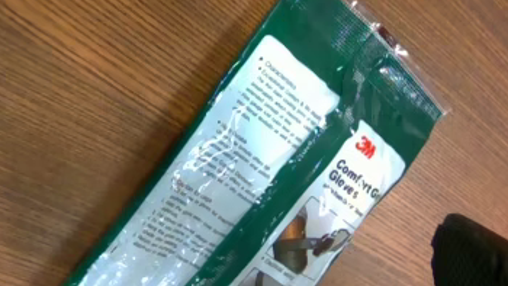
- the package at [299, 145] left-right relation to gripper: Right
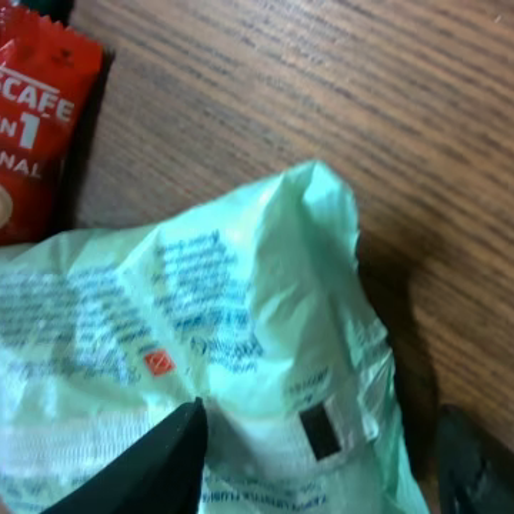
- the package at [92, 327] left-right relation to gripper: Left
